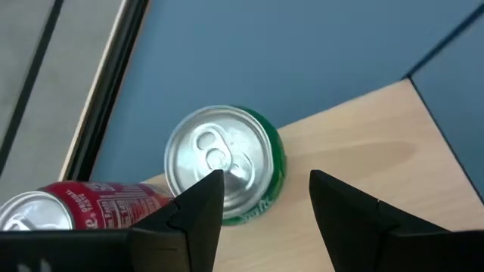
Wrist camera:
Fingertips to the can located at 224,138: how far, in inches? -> That's about 1.4 inches.
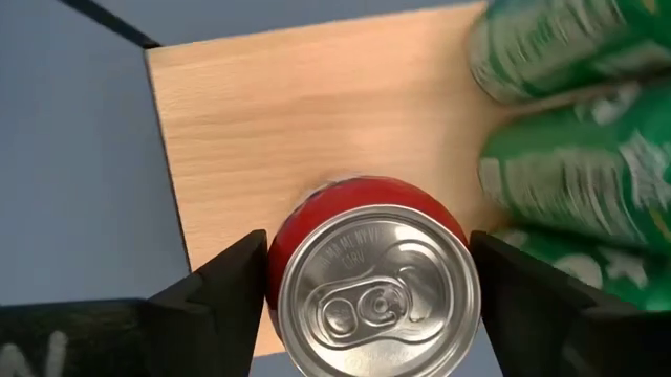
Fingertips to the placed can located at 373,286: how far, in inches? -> That's about 1.0 inches.
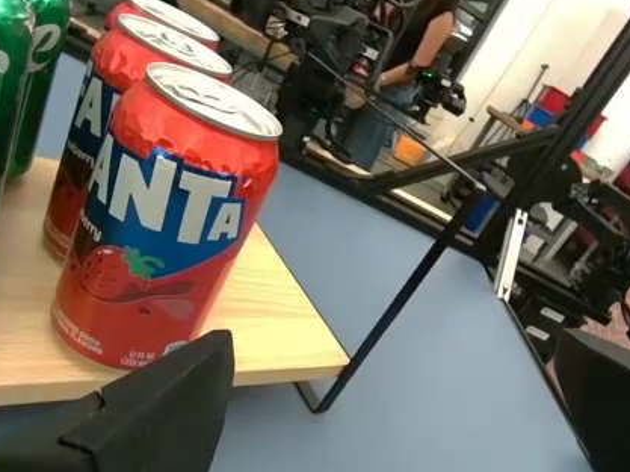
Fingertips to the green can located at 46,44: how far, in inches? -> That's about 10.0 inches.
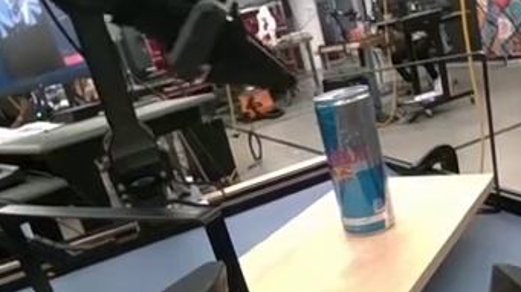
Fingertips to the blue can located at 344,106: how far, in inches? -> That's about 14.0 inches.
